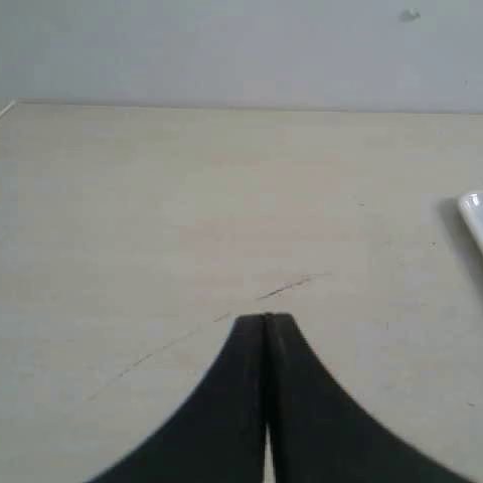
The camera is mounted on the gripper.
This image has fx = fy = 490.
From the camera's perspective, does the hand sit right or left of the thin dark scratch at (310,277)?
left
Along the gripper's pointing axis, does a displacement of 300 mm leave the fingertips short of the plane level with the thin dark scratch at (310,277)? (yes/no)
No
